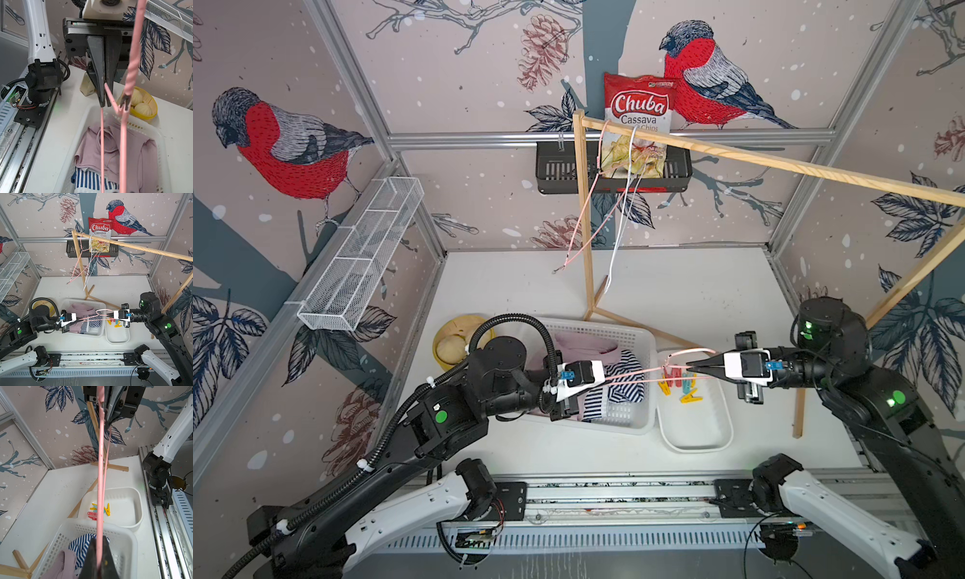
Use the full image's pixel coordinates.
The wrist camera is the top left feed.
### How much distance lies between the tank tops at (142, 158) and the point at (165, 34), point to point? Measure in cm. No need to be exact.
I get 56 cm.

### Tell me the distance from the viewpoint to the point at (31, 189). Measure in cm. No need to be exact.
Estimated at 43 cm.

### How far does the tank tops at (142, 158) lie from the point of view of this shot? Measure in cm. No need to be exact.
The camera is 40 cm from the tank tops at (142, 158).

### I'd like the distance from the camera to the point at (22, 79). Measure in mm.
I'd estimate 614 mm.

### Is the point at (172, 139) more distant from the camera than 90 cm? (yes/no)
no

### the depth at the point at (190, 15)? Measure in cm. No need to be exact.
That's 69 cm.

